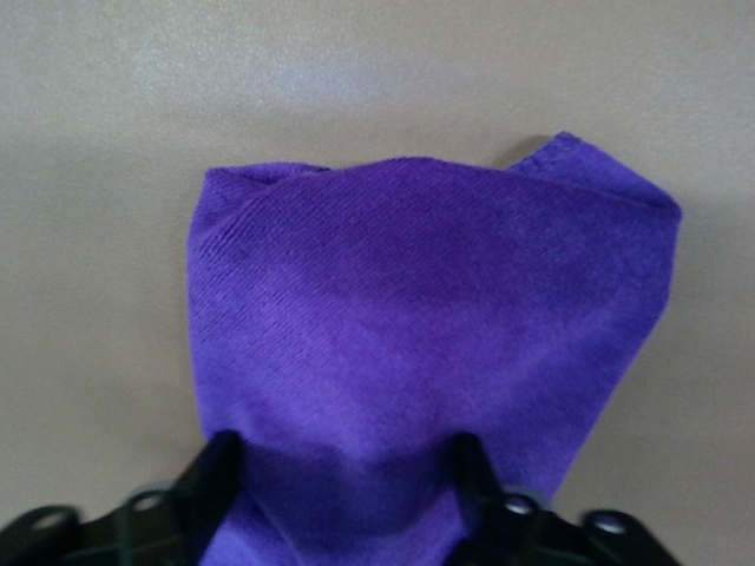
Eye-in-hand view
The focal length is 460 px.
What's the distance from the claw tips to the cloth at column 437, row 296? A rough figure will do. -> 3 inches
